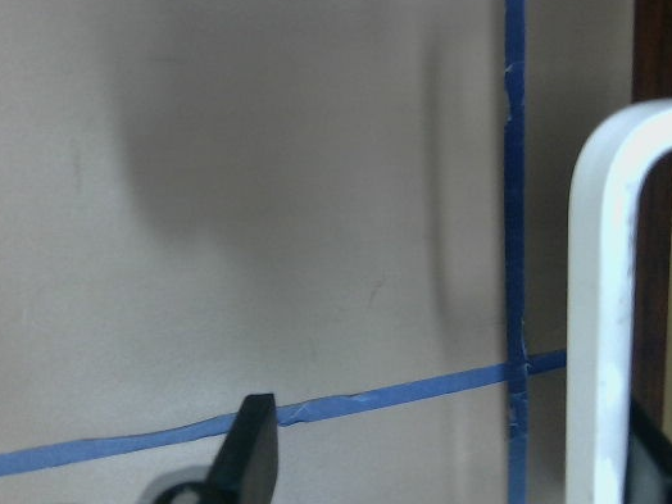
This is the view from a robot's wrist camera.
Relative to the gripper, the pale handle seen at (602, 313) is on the right.
